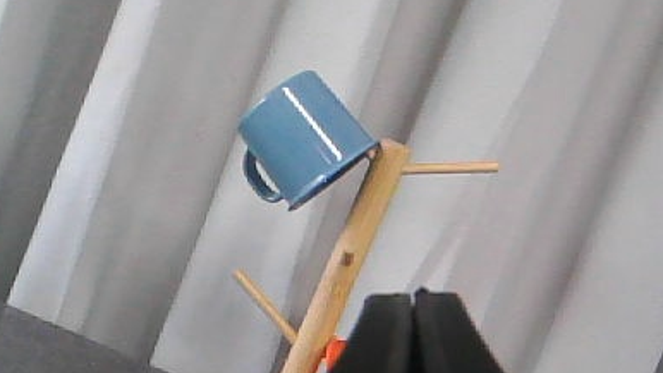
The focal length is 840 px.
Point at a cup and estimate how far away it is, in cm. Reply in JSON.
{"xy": [303, 136], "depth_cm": 52.6}
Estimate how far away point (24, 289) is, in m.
0.748
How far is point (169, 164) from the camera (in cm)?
74.5
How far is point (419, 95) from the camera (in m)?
0.721
